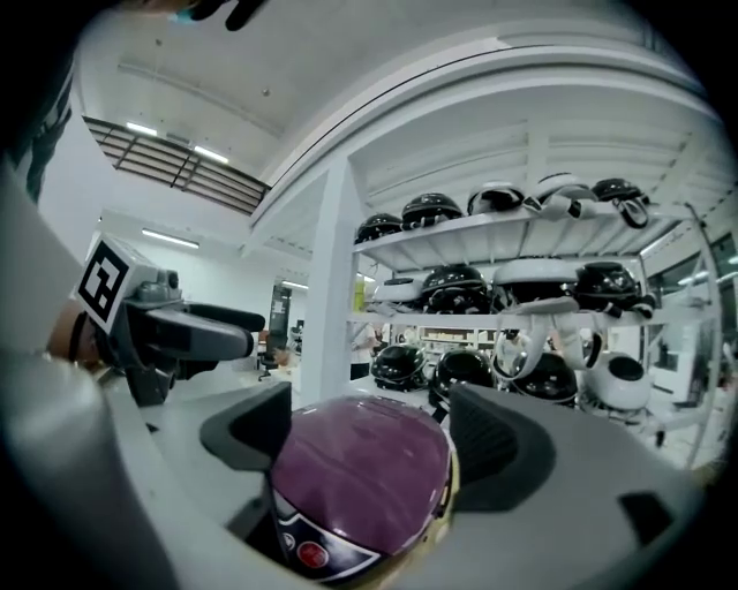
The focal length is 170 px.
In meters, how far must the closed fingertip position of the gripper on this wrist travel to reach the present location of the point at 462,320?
0.639

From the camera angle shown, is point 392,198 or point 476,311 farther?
point 392,198

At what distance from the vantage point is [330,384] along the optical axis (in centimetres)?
94.9

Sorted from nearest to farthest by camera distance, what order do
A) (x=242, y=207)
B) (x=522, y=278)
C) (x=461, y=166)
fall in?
(x=522, y=278) < (x=461, y=166) < (x=242, y=207)

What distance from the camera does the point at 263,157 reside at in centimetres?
384.4

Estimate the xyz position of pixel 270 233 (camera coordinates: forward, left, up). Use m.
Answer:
(2.420, 1.546, 1.008)

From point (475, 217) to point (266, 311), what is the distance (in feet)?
15.340

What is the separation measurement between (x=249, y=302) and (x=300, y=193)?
3289 mm

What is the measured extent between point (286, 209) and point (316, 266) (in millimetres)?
1312

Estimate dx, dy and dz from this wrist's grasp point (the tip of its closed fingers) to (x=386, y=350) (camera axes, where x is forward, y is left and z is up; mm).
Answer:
(986, -120, -291)

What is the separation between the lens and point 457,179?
58.40 inches

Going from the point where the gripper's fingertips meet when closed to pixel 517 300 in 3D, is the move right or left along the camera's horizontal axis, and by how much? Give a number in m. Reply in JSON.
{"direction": "right", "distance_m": 0.548}

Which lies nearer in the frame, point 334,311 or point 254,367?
point 334,311

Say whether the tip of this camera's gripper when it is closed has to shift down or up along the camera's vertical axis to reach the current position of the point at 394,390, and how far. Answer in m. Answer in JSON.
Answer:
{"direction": "down", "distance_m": 0.458}

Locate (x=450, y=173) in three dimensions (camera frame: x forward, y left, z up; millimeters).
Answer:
(1431, -807, 1243)

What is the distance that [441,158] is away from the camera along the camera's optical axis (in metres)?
1.285

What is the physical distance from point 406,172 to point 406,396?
1.923 m

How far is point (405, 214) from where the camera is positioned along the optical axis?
82.8 cm

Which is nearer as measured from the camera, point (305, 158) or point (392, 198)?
point (305, 158)

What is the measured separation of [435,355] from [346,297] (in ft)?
16.738

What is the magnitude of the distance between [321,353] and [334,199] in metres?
1.004

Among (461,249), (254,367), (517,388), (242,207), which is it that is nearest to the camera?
(517,388)

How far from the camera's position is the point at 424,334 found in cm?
566.6

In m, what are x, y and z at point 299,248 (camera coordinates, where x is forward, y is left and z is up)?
(3.472, 1.486, 1.049)

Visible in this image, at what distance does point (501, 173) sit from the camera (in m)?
1.261

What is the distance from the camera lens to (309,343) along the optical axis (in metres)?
1.013

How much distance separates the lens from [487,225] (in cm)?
61.8
